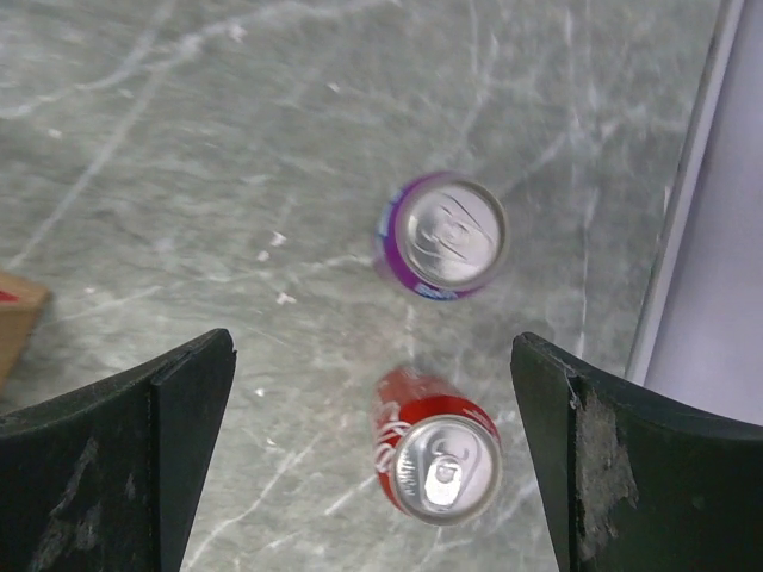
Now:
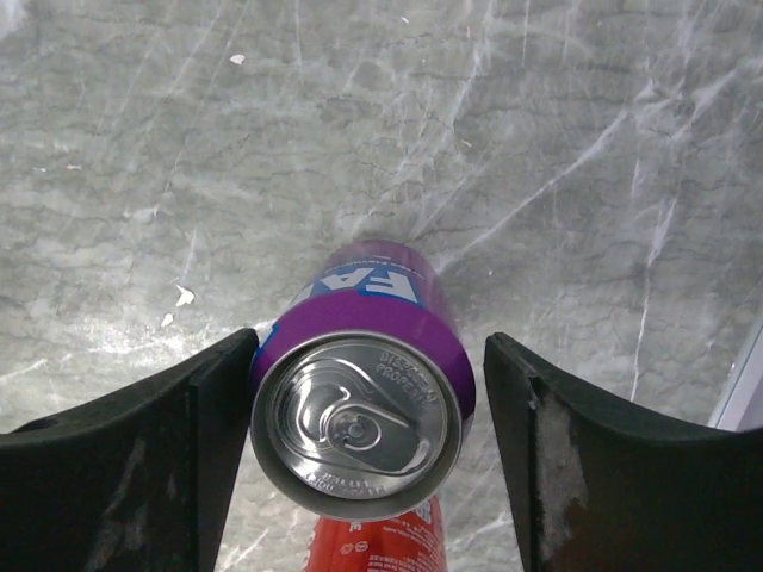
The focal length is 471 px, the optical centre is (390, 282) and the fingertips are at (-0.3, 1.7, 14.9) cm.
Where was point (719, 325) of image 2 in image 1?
[631, 269]
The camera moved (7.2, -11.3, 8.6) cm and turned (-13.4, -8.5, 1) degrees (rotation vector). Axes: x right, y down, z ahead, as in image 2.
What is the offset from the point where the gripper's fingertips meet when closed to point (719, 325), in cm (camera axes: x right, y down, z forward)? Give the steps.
Same point in image 1: (631, 269)
Lens distortion: small
Without the rotation = (631, 269) rotated by (13.4, 8.5, -1) degrees = (738, 143)
Parallax in y = 143 - 325 = -182 px
Pixels from centre = 143 - 282 = -139 px
Depth = (focal length × move down - pixels from centre × move ahead) / parallax = (471 × (-11.3) - (-139) × 8.6) / (-182) = (-5322.3 - (-1195.4)) / (-182) = -4126.9 / (-182) = 22.7 cm
Right of the camera ≈ 16.1 cm
Down from the camera ≈ 2.1 cm
Offset = (right, down, depth) - fingertips = (16.1, 2.1, 22.7) - (-0.3, 1.7, 14.9) = (16.4, 0.4, 7.8) cm
Between the fingers? no
